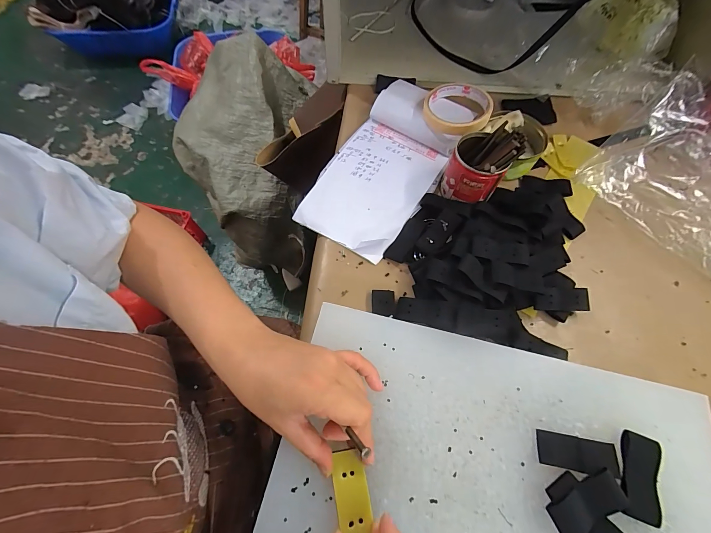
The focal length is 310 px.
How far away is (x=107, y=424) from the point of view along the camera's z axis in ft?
0.630

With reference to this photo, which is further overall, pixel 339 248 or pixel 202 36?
pixel 202 36

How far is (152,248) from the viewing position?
0.288 metres

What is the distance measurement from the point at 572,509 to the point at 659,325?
0.242 metres

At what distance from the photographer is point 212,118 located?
85.8 centimetres

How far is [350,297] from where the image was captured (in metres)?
0.345

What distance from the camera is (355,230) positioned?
0.375 meters

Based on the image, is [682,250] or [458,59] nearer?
[682,250]

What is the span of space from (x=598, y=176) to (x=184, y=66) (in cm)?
175.5

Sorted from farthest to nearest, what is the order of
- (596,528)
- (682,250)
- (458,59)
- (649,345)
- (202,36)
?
(202,36), (458,59), (682,250), (649,345), (596,528)

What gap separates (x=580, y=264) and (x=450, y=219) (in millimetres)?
165

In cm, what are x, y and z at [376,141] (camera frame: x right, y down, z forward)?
(2.9, -17.6, 43.4)

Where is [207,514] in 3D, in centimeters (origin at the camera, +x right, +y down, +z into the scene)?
(-12.7, 21.2, 26.3)

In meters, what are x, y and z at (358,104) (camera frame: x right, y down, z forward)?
(0.005, -0.260, 0.493)

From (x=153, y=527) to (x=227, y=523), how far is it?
0.103 metres

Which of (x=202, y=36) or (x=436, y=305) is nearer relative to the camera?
(x=436, y=305)

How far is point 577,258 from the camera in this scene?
37.2cm

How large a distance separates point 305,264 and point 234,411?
699mm

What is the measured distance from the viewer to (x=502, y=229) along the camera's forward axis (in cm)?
34.9

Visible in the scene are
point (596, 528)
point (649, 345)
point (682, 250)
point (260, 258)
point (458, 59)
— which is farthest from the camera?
point (260, 258)

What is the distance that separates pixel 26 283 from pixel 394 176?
360mm

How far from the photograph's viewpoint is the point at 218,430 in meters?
0.298

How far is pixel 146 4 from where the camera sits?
70.97 inches
